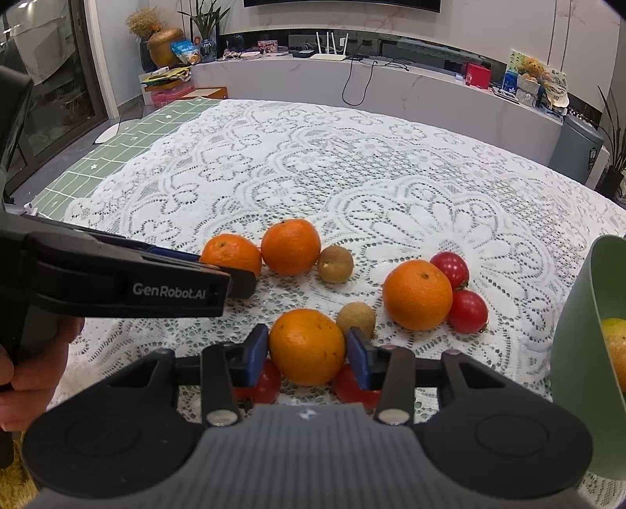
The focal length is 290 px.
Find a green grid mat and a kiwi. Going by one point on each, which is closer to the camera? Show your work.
Green grid mat: pixel (117, 157), depth ≈ 39.9 cm
Kiwi: pixel (335, 264), depth ≈ 20.6 cm
Compare the depths: 20.6 < 39.9
Closer to the camera: kiwi
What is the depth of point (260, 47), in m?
1.625
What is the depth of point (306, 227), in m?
0.206
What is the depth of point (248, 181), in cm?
31.6
